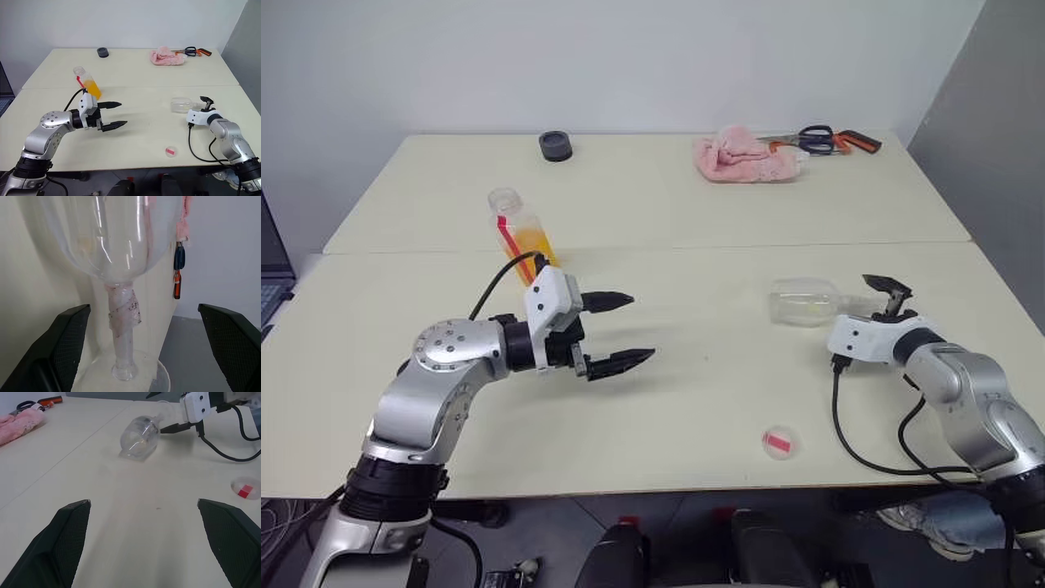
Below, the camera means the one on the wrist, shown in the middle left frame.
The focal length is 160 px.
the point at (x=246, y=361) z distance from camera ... 0.063 m
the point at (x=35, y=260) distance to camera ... 0.080 m
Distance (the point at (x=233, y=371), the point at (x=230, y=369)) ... 0.002 m
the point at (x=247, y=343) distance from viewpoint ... 0.062 m
